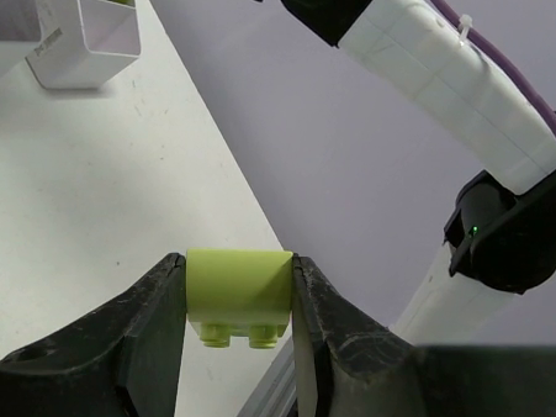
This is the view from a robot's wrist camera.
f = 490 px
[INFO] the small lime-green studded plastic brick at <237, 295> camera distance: 14 centimeters
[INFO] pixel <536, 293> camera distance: 71 centimeters
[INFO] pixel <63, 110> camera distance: 49 centimeters
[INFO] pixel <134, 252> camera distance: 50 centimeters
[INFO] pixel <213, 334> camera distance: 15 centimeters
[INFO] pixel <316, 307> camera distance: 10 centimeters
